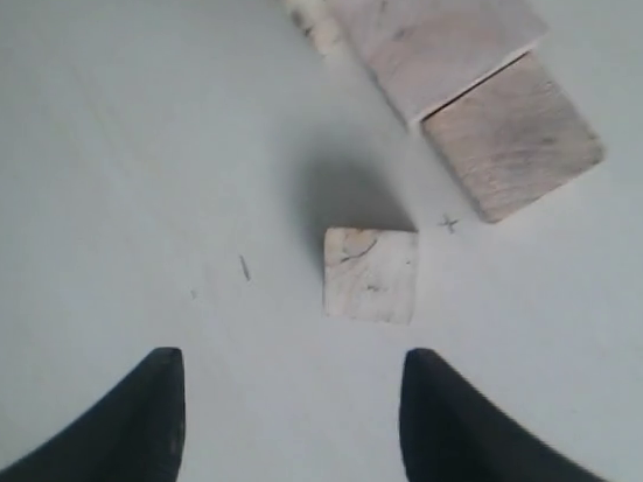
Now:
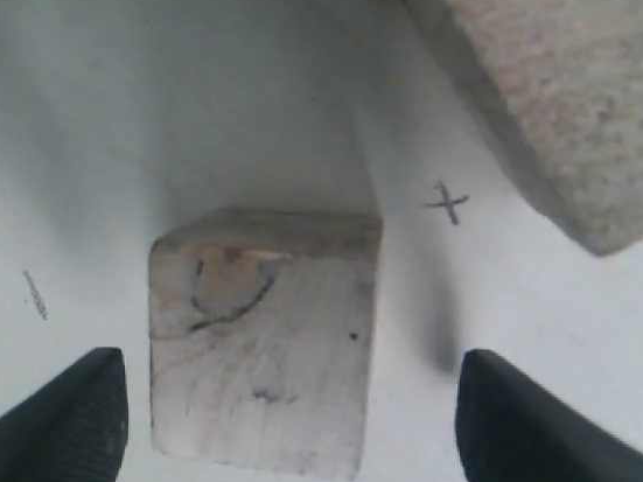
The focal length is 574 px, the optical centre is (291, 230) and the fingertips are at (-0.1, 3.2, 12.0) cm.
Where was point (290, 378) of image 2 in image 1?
[383, 280]
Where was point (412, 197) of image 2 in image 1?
[432, 221]
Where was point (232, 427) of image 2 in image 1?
[357, 302]
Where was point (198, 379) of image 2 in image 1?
[344, 282]
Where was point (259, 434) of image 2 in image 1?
[369, 304]
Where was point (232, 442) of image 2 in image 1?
[357, 308]
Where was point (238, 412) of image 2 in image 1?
[360, 295]
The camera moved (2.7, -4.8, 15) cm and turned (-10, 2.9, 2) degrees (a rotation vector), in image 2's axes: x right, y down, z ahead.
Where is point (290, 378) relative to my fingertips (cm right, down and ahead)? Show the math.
Same point in image 1: (383, 280)
Lens distortion: small
Without the rotation = (383, 280) rotated by (10, -2.9, -2) degrees = (353, 177)
Disparity in y = 177 - 378 = -201 px
Pixels from centre = 177 - 230 = -53 px
Depth = (focal length * move down - pixels from centre * move ahead) / disparity = (574 * (-4.8) - (-53) * 15) / (-201) = (-2755.2 - (-795)) / (-201) = -1960.2 / (-201) = 9.8 cm
Right of the camera = (x - centre x) * depth / focal length = (290 - 291) * 9.8 / 574 = 0.0 cm
Down from the camera = (y - centre y) * depth / focal length = (378 - 230) * 9.8 / 574 = 2.5 cm
From the fingertips = (right, down, depth) - fingertips = (0.0, 2.5, 9.8) - (-0.1, 3.2, 12.0) = (0.1, -0.7, -2.2) cm
Between the fingers? maybe
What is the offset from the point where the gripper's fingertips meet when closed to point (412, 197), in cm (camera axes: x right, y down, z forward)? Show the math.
Same point in image 1: (432, 221)
Lens distortion: small
Without the rotation = (432, 221) rotated by (10, -2.9, -2) degrees = (402, 116)
Disparity in y = 116 - 197 = -81 px
Pixels from centre = 116 - 230 = -114 px
Depth = (focal length * move down - pixels from centre * move ahead) / disparity = (574 * (-4.8) - (-114) * 15) / (-81) = (-2755.2 - (-1710)) / (-81) = -1045.2 / (-81) = 12.9 cm
Right of the camera = (x - centre x) * depth / focal length = (412 - 291) * 12.9 / 574 = 2.7 cm
Down from the camera = (y - centre y) * depth / focal length = (197 - 230) * 12.9 / 574 = -0.7 cm
From the fingertips = (right, down, depth) - fingertips = (2.7, -0.7, 12.9) - (-0.1, 3.2, 12.0) = (2.8, -3.9, 0.9) cm
Between the fingers? no
